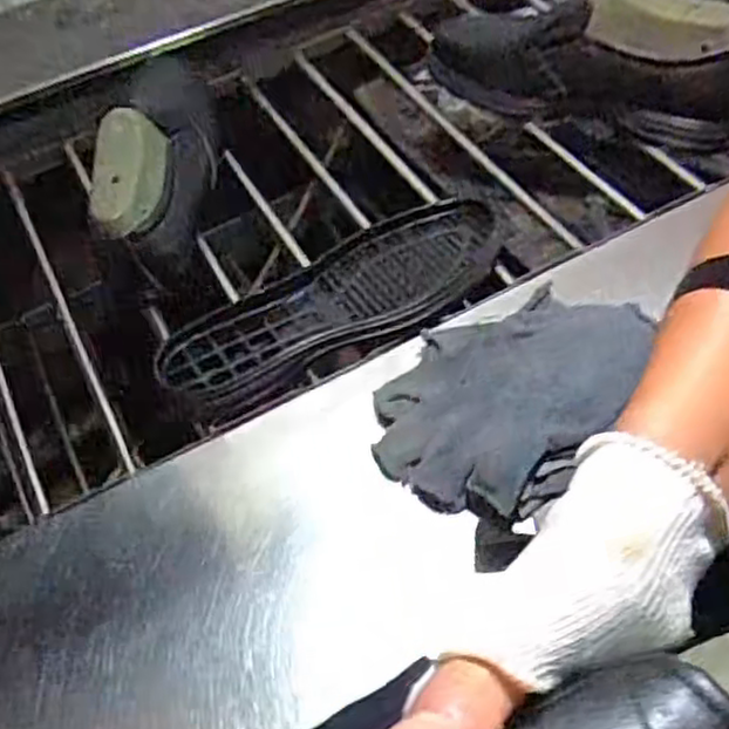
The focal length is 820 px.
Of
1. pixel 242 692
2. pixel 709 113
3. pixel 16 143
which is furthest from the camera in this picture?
pixel 16 143

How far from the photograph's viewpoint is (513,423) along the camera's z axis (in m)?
0.49

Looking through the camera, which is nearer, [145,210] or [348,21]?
[145,210]

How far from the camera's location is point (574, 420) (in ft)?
1.59

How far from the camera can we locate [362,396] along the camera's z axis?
563 millimetres

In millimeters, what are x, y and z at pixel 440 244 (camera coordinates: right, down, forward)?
(63, -94, 687)

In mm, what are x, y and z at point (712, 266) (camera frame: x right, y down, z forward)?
(156, -42, 371)

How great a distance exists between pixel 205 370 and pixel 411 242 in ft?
0.67

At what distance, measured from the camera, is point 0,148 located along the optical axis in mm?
835

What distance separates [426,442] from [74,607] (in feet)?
0.75

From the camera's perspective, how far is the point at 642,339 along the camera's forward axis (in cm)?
52.7

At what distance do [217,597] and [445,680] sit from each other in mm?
286

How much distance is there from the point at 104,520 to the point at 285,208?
53.6 centimetres

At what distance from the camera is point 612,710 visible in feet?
0.69

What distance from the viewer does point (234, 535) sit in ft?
1.66

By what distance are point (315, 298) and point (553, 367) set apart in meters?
0.21

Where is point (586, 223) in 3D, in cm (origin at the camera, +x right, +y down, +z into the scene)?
(21.9, -13.4, 82.2)

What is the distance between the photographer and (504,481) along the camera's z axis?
47.9 cm

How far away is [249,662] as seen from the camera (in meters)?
0.44

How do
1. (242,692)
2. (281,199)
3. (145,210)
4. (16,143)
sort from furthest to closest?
(281,199), (16,143), (145,210), (242,692)

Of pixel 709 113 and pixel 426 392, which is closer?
pixel 426 392

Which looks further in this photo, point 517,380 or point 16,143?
point 16,143

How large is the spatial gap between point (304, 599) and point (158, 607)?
0.08 metres
